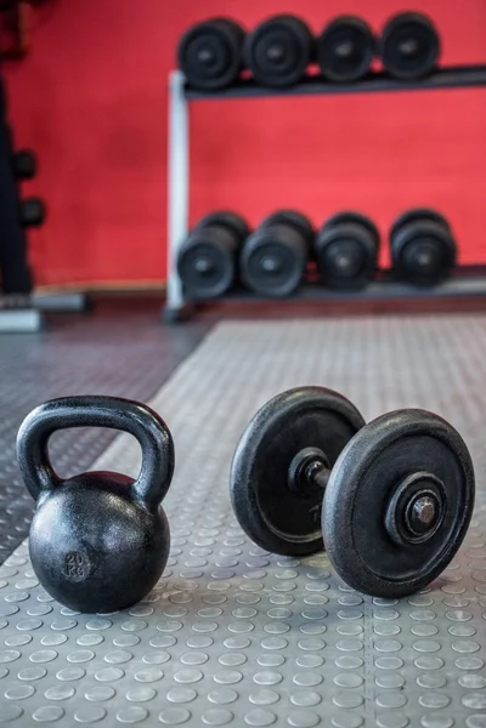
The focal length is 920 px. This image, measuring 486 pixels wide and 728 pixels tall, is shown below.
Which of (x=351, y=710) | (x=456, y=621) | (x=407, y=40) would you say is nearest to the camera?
(x=351, y=710)

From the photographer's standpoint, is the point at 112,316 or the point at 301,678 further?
the point at 112,316

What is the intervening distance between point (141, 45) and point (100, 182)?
670mm

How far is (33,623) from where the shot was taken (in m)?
1.05

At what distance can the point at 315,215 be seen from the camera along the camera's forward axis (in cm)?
438

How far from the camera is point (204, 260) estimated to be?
3.26 meters

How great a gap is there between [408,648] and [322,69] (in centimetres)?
259

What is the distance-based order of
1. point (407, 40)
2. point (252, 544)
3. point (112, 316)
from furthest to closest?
point (112, 316) > point (407, 40) > point (252, 544)

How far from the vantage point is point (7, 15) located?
424 cm

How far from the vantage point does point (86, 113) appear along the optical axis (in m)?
4.38

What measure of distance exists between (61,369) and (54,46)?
234 cm

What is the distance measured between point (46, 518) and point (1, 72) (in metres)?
3.72

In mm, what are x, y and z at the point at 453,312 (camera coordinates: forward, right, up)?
(3555, 814, 199)

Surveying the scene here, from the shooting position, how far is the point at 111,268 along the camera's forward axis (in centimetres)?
447

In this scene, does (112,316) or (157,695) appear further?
(112,316)

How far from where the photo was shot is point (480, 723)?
0.83m

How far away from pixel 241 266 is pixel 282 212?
0.39 m

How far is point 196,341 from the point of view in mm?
3021

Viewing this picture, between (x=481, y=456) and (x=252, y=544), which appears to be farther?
(x=481, y=456)

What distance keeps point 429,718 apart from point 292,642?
0.19 m

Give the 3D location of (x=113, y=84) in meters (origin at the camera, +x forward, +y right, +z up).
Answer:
(4.36, -0.61, 1.33)

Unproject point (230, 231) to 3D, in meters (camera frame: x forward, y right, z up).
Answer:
(3.44, -0.05, 0.50)

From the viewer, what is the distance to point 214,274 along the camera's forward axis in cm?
329
